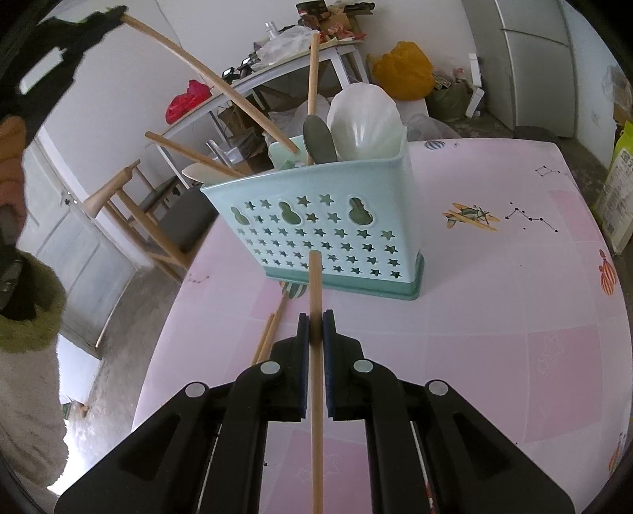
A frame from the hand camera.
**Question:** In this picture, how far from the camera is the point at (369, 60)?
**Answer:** 121.8 cm

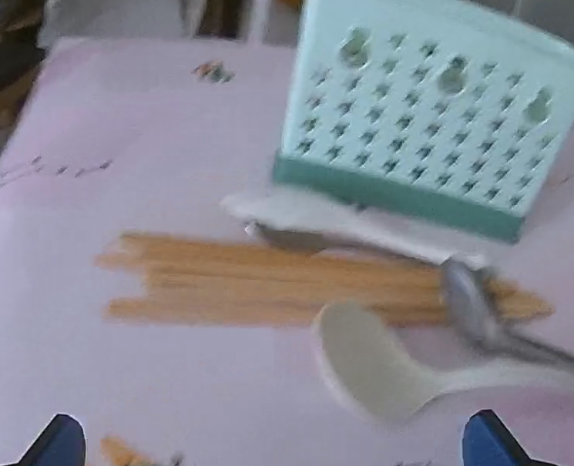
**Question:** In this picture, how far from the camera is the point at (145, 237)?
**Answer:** 25.5 cm

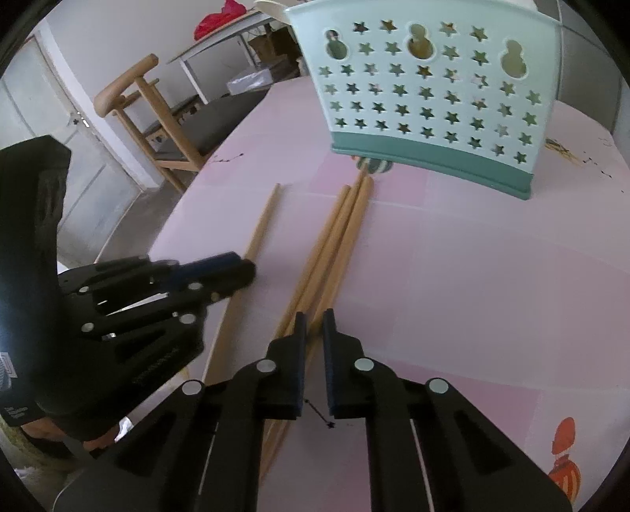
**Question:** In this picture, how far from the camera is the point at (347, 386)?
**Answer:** 7.2 cm

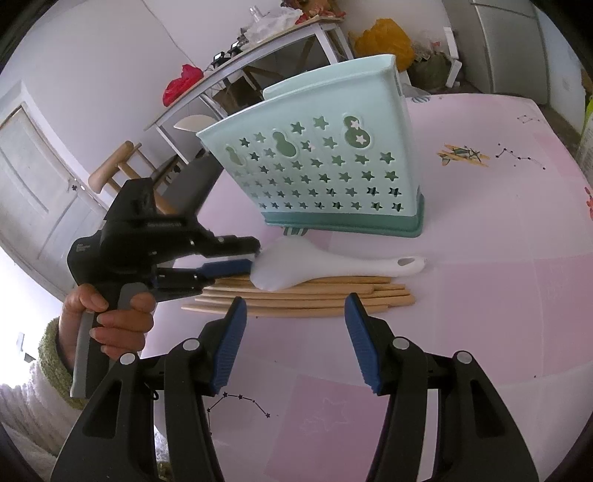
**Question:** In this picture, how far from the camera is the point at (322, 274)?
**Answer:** 19.9 cm

